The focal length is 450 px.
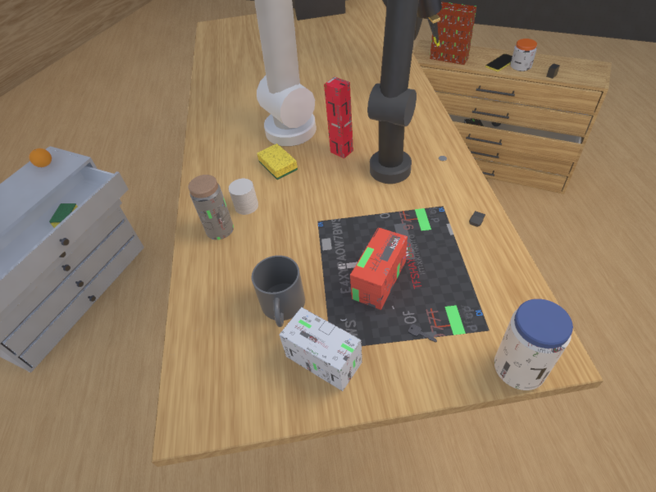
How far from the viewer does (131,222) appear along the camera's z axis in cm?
233.3

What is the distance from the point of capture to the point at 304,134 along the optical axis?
3.846 ft

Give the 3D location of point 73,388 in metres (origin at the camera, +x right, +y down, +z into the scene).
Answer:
(-0.983, 0.549, 1.751)

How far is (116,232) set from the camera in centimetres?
200.5

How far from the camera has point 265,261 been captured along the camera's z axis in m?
0.830

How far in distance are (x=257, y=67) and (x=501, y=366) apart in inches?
47.09

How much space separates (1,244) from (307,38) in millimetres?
1321

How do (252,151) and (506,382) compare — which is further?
(252,151)

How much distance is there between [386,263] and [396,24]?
0.439 metres

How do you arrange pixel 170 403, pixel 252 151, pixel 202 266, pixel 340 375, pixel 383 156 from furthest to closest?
pixel 252 151 → pixel 383 156 → pixel 202 266 → pixel 170 403 → pixel 340 375

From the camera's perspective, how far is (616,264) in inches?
75.61

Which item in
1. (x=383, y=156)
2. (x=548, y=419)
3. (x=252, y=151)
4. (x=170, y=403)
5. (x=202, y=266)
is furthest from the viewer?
(x=548, y=419)

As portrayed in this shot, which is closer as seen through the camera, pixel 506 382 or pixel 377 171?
pixel 506 382

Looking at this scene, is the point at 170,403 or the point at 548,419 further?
the point at 548,419

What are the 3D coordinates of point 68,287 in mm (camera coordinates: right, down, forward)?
(-1060, 169, 1851)

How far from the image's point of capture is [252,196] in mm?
1010

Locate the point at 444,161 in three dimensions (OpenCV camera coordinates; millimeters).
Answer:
(281, -205, 1097)

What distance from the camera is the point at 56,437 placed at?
5.348ft

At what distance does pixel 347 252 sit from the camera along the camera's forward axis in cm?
93.5

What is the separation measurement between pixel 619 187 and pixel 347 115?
1.798 meters

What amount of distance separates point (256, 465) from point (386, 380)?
0.979 meters

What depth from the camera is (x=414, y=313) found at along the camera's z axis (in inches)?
32.54

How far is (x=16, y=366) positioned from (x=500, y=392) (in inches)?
75.34
